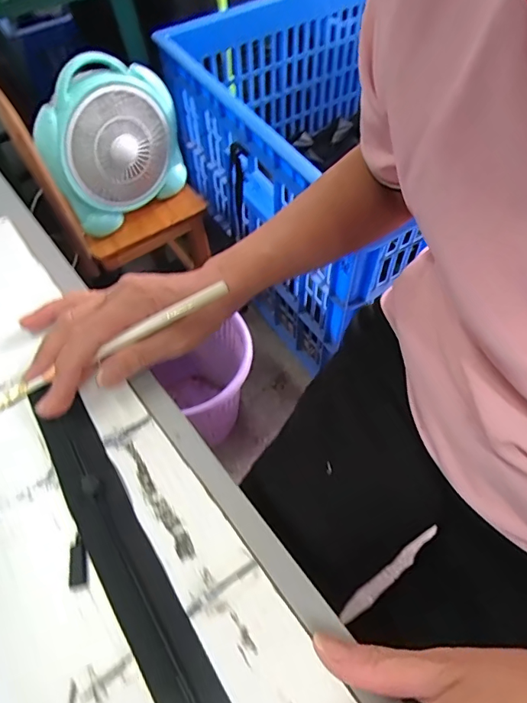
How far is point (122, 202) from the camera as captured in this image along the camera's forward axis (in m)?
0.826

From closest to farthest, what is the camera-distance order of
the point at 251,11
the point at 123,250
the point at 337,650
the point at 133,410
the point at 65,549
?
the point at 337,650
the point at 65,549
the point at 133,410
the point at 123,250
the point at 251,11

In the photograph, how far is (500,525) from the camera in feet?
1.150

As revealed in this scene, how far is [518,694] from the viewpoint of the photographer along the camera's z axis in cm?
20.4

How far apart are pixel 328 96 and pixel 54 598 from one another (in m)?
1.249

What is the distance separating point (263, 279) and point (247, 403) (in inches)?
30.53

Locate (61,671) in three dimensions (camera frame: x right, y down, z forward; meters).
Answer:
(-0.103, 0.163, 0.245)

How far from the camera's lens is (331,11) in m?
1.052

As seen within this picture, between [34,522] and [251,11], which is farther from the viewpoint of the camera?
[251,11]

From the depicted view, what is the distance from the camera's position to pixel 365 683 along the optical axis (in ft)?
0.750

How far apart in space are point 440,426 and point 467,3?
0.873ft

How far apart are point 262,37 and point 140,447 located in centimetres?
100.9

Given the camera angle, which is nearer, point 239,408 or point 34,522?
point 34,522

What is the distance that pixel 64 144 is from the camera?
2.434ft

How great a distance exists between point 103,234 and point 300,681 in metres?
0.766

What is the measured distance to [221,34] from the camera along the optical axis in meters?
0.958

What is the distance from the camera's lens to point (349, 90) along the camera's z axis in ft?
4.019

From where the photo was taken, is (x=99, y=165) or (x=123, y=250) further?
(x=123, y=250)

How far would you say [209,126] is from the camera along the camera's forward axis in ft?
3.080

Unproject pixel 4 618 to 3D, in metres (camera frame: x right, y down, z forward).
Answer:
(-0.138, 0.142, 0.257)

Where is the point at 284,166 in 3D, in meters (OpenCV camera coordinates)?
(0.032, -0.285, 0.741)

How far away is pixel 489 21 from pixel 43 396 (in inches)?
12.24

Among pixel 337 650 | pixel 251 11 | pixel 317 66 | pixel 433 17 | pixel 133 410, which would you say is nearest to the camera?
pixel 433 17
